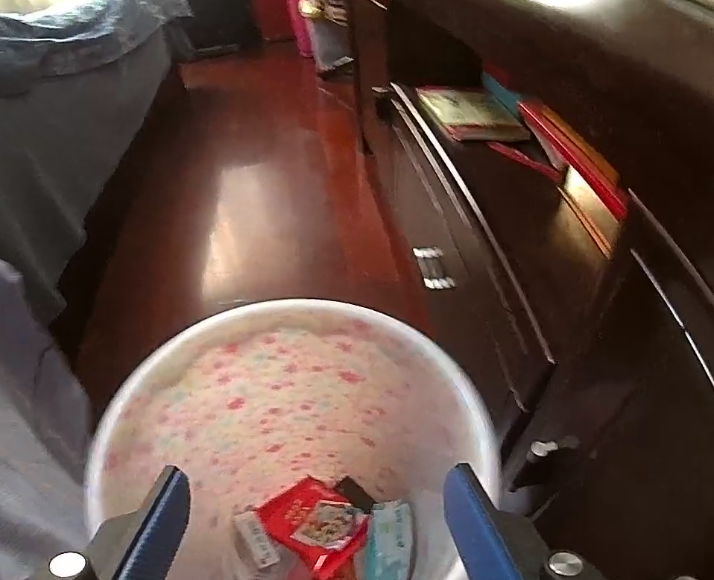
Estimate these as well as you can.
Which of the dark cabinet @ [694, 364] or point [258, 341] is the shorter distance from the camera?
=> Looks like the dark cabinet @ [694, 364].
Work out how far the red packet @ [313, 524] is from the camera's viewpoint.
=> Its depth is about 37.5 cm.
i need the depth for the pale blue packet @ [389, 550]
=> Around 34.6 cm.
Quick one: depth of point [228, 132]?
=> 150.3 cm from the camera.
